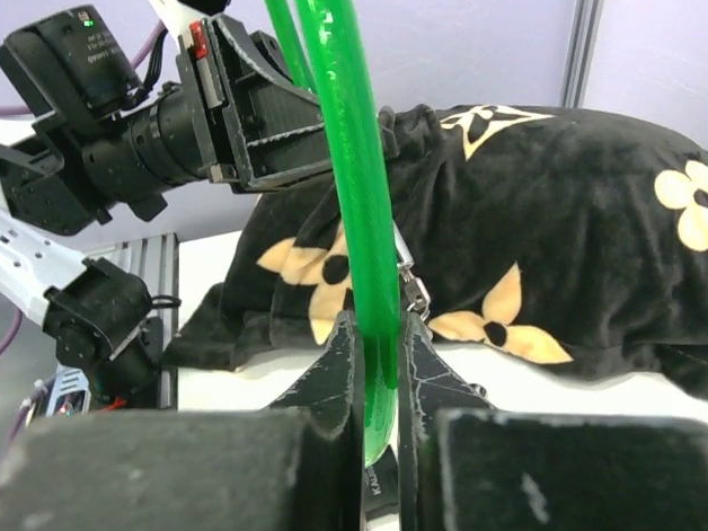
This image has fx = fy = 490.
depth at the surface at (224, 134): 0.29 m
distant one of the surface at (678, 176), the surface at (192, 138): the surface at (678, 176)
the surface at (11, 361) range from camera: 0.62 m
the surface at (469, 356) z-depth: 0.55 m
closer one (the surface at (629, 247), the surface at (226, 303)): the surface at (629, 247)
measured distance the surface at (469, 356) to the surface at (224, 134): 0.38 m
